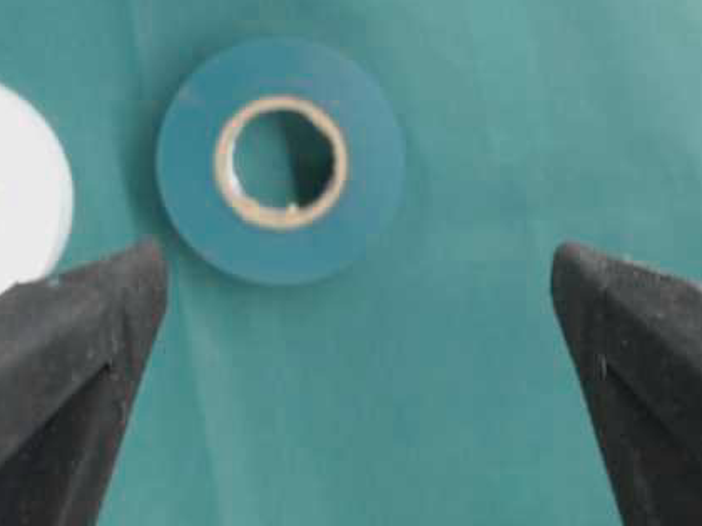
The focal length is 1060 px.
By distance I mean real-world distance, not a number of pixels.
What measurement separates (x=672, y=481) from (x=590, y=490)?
0.221m

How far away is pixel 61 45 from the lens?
317 millimetres

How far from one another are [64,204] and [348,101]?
0.089 m

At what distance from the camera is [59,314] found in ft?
0.403

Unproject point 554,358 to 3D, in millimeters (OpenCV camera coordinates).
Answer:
(64, 30, 336)

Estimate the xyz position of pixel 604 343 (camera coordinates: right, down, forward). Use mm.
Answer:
(34, 11, 144)

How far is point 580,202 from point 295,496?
12.9cm

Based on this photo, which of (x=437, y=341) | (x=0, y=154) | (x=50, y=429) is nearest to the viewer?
(x=50, y=429)

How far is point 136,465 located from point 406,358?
0.092 meters

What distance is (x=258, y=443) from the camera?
0.337 m

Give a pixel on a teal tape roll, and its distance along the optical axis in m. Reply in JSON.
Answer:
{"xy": [279, 164], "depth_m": 0.324}

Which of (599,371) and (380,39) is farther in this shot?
(380,39)

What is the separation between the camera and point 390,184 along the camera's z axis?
0.309 meters

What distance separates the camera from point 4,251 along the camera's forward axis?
30.7 cm

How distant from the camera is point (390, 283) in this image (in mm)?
331

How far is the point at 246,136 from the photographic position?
1.057 ft

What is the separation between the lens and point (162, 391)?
0.333m

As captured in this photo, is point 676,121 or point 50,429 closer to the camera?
point 50,429
